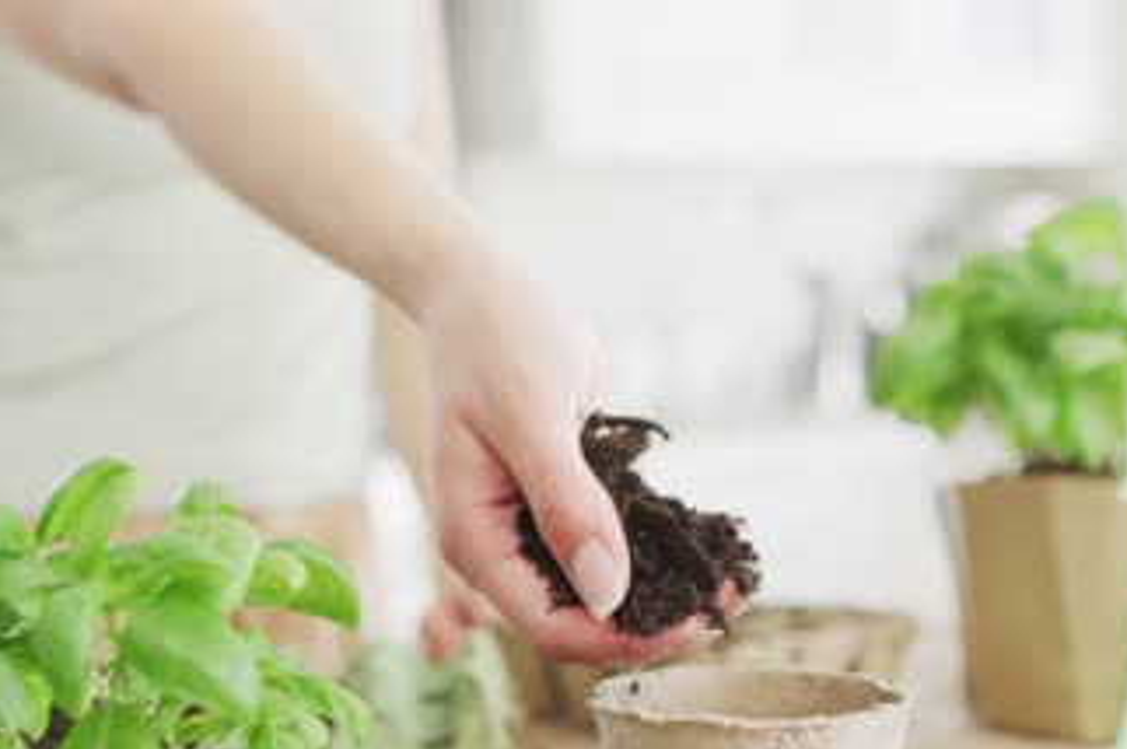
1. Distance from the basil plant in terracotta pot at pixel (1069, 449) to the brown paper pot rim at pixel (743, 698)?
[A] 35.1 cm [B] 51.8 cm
[A] 35.1 cm
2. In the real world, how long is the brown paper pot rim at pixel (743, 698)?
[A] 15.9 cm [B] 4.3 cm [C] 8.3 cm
[C] 8.3 cm
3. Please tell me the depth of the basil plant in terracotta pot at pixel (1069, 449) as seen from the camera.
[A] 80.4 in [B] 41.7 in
[B] 41.7 in
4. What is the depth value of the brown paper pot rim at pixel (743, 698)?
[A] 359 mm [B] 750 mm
[B] 750 mm
